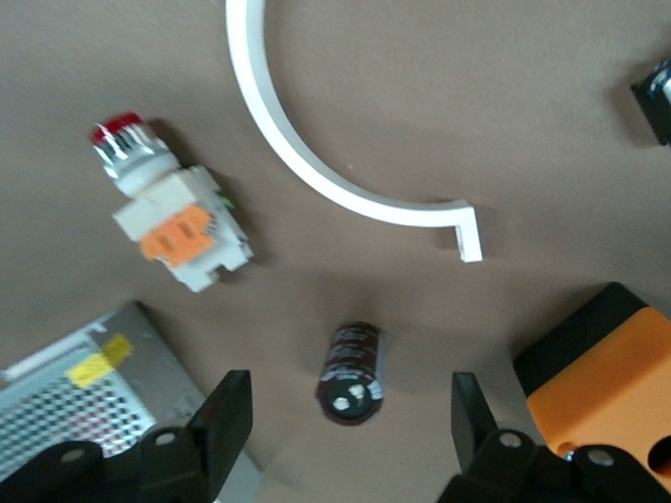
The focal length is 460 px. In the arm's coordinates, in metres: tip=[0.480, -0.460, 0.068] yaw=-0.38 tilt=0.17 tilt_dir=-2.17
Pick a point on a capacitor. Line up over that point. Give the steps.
Capacitor: at (353, 373)
Spot straight below the gripper: (358, 356)
Offset right in the picture ≈ -0.002 m
Offset up in the picture ≈ -0.003 m
Picture right, in the arm's axes = (cos(yaw), sin(yaw)) = (cos(-0.38), sin(-0.38)) = (0.929, -0.371)
Picture up, in the arm's axes = (-sin(yaw), cos(yaw)) = (0.371, 0.929)
Move = offset right * picture right + offset up * picture up = -0.002 * (0.929, -0.371) + (-0.003) * (0.371, 0.929) = (-0.003, -0.002) m
Goal = tip + move = (0.480, -0.460) + (-0.003, -0.002) = (0.477, -0.462) m
Length of the move = sqrt((-0.003)^2 + (-0.002)^2) = 0.004 m
Lined up to begin with (within 0.02 m)? 0.004 < 0.02, so yes
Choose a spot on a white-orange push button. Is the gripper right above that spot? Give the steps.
White-orange push button: at (181, 217)
Spot straight below the gripper: (358, 356)
Offset right in the picture ≈ -0.075 m
Offset up in the picture ≈ 0.062 m
Picture right, in the arm's axes = (cos(yaw), sin(yaw)) = (cos(-0.38), sin(-0.38)) = (0.929, -0.371)
Picture up, in the arm's axes = (-sin(yaw), cos(yaw)) = (0.371, 0.929)
Move = offset right * picture right + offset up * picture up = -0.075 * (0.929, -0.371) + 0.062 * (0.371, 0.929) = (-0.047, 0.085) m
Goal = tip + move = (0.480, -0.460) + (-0.047, 0.085) = (0.433, -0.375) m
Length of the move = sqrt((-0.047)^2 + 0.085^2) = 0.097 m
Lined up (within 0.02 m)? 0.097 >= 0.02, so no
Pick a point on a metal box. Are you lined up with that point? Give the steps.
Metal box: at (70, 394)
Spot straight below the gripper: (358, 356)
Offset right in the picture ≈ -0.135 m
Offset up in the picture ≈ -0.021 m
Picture right, in the arm's axes = (cos(yaw), sin(yaw)) = (cos(-0.38), sin(-0.38)) = (0.929, -0.371)
Picture up, in the arm's axes = (-sin(yaw), cos(yaw)) = (0.371, 0.929)
Move = offset right * picture right + offset up * picture up = -0.135 * (0.929, -0.371) + (-0.021) * (0.371, 0.929) = (-0.133, 0.031) m
Goal = tip + move = (0.480, -0.460) + (-0.133, 0.031) = (0.347, -0.429) m
Length of the move = sqrt((-0.133)^2 + 0.031^2) = 0.137 m
Lined up (within 0.02 m)? 0.137 >= 0.02, so no
